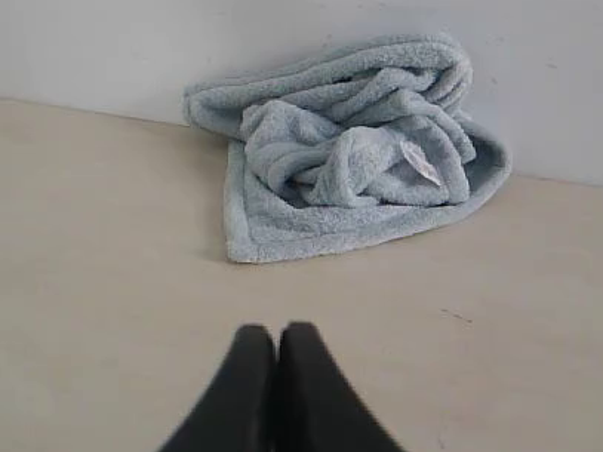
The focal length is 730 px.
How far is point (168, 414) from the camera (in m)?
0.407
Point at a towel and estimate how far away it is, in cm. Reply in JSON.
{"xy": [354, 148], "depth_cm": 58.1}
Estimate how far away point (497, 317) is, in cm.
47.7
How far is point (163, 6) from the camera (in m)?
0.768
